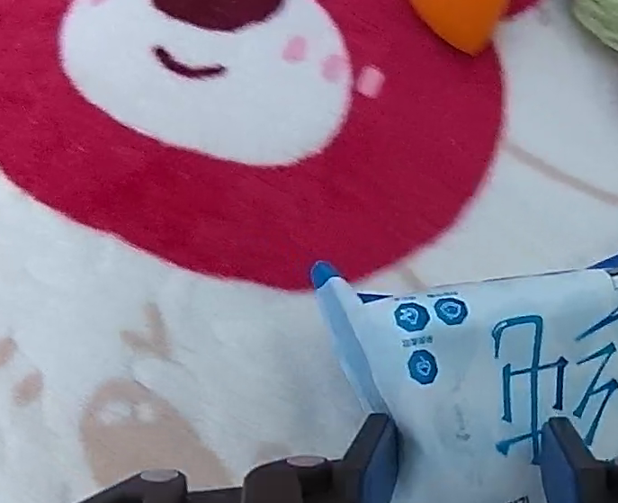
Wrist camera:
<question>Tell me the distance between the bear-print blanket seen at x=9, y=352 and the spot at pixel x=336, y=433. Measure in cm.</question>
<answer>Around 10.6 cm.</answer>
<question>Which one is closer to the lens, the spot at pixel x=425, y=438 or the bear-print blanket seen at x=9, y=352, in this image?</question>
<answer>The spot at pixel x=425, y=438 is closer.</answer>
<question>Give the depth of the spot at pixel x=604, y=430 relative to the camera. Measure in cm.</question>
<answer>Close to 15.9 cm.</answer>
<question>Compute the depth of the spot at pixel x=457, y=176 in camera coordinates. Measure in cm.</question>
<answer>Around 22.4 cm.</answer>
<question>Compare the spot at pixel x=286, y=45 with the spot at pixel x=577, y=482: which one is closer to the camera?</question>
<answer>The spot at pixel x=577, y=482 is the nearer one.</answer>
